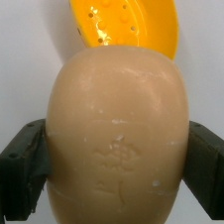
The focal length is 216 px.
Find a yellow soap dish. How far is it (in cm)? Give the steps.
Location: (130, 23)
Edges: (78, 29), (178, 29)
Size in pixels = 178 - 78 = 100 px
Physical size ≈ 7.8 cm
Depth = focal length × physical size / size in pixels = 216 × 7.8 / 100 = 16.8 cm
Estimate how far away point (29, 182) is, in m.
0.07
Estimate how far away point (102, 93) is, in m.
0.08
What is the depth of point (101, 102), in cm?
7.7
